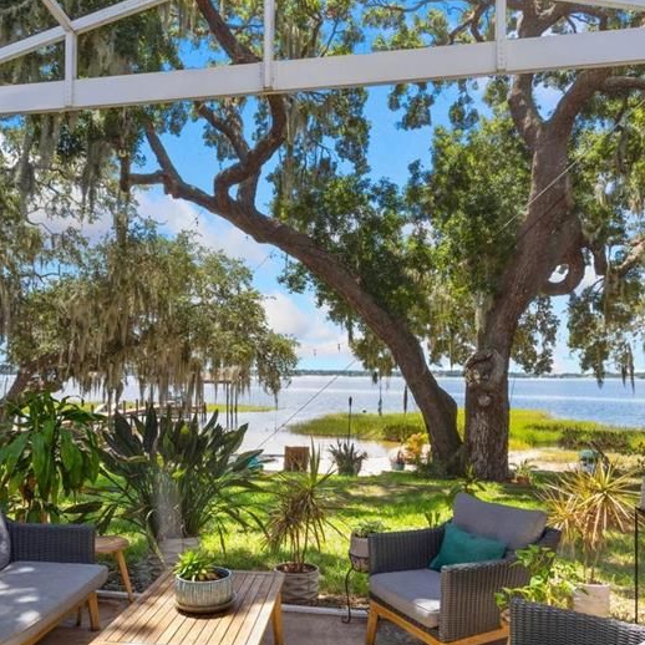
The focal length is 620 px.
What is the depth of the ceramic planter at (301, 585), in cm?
380.9
